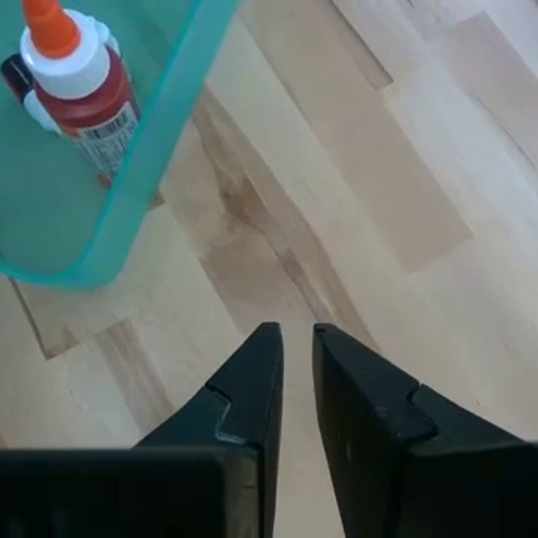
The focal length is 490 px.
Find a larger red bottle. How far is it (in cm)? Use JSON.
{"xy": [84, 84], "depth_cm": 16.8}
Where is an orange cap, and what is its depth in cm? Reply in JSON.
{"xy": [54, 29], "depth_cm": 15.8}
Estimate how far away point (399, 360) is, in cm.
23.9
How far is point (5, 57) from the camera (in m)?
0.272
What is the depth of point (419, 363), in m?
0.239
